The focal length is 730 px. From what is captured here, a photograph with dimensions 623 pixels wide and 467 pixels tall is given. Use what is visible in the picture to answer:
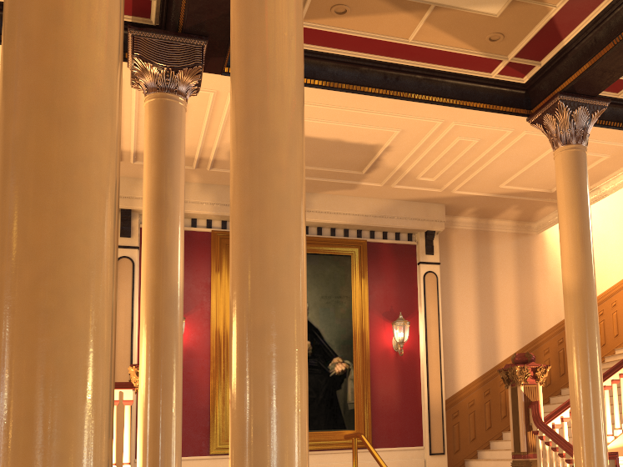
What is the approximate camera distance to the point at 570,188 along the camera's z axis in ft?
25.3

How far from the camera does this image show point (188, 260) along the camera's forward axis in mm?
11490

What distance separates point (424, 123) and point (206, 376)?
490 cm

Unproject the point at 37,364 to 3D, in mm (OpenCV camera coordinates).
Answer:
(-769, 379, 2142)

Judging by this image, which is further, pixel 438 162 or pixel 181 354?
pixel 438 162

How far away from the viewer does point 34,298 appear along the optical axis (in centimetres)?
220

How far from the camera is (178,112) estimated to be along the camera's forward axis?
6.85 m

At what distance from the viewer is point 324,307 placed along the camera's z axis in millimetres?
11766

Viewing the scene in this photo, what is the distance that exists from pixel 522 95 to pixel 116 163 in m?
6.65

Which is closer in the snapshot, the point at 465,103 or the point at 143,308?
the point at 143,308

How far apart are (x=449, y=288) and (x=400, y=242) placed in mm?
1272

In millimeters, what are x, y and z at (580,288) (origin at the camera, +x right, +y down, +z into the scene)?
(2824, 559, 7363)

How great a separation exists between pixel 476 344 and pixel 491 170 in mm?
3284

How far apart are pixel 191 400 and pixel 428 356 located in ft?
12.7

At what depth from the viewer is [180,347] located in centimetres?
629

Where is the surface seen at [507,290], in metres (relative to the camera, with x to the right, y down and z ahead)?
(3.59, 1.01, 12.96)

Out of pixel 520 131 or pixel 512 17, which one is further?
pixel 520 131

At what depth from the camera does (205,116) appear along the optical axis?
30.6 ft

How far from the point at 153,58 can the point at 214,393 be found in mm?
5693

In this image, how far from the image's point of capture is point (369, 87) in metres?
7.88

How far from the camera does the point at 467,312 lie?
12.6 metres

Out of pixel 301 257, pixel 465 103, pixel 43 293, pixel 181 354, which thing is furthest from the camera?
pixel 465 103

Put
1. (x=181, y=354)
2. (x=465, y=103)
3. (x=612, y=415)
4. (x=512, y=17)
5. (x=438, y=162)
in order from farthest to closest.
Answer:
(x=438, y=162)
(x=612, y=415)
(x=465, y=103)
(x=512, y=17)
(x=181, y=354)
